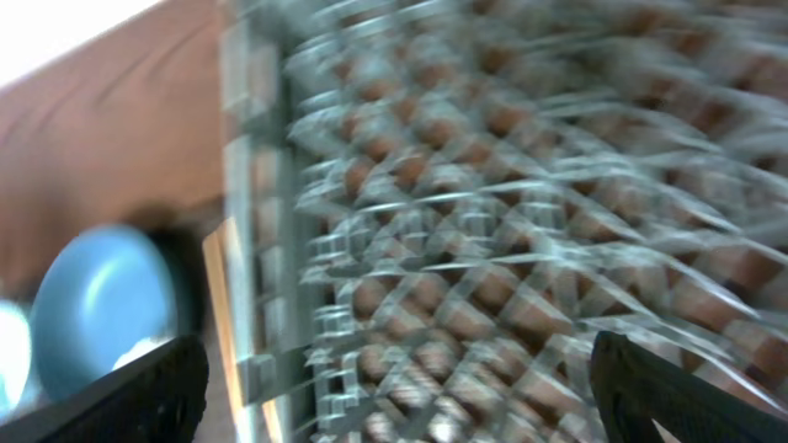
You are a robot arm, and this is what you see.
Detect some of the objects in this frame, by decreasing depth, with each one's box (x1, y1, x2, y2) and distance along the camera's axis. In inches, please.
- blue bowl: [31, 226, 179, 401]; 17.6 in
- wooden stick: [203, 219, 283, 443]; 16.2 in
- metal wire rack: [222, 0, 788, 442]; 12.8 in

